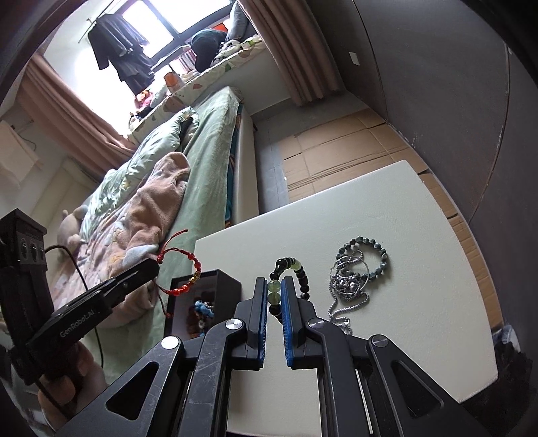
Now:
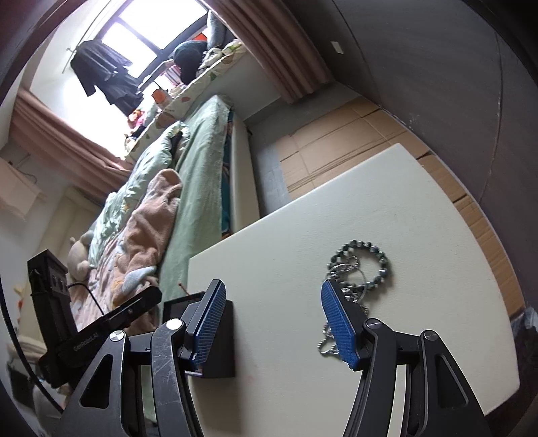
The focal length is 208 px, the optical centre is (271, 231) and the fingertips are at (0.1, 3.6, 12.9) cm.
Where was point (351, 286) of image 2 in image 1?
[355, 275]
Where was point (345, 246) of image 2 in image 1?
[352, 241]
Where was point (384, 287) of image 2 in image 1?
[383, 279]
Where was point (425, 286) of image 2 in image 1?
[418, 281]
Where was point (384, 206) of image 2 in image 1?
[387, 212]
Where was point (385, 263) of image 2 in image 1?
[385, 258]
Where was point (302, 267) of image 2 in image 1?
[309, 256]
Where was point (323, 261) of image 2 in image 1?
[330, 252]
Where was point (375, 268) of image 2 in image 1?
[376, 262]
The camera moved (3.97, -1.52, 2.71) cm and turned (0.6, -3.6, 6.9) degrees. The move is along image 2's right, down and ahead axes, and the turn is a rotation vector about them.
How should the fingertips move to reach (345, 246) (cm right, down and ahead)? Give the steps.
Same point in image 1: (352, 241)
Lens distortion: too large to triangulate
Depth by eye ≈ 22.6 cm
Right of the camera ≈ 8.4 cm
Down from the camera ≈ 1.8 cm
From the fingertips = (right, down, depth) - fingertips = (8.4, 1.8, 22.6) - (0.1, 3.6, 12.9) = (8.3, -1.8, 9.7) cm
Would the fingertips close on that exact spot? no
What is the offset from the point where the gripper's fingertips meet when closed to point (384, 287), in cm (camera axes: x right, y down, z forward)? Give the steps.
Same point in image 1: (383, 279)
Lens distortion: too large to triangulate
Depth by eye ≈ 18.6 cm
Right of the camera ≈ 11.6 cm
Down from the camera ≈ 5.8 cm
From the fingertips = (right, down, depth) - fingertips = (11.6, 5.8, 18.6) - (0.1, 3.6, 12.9) = (11.5, 2.2, 5.7) cm
Would the fingertips close on that exact spot? no
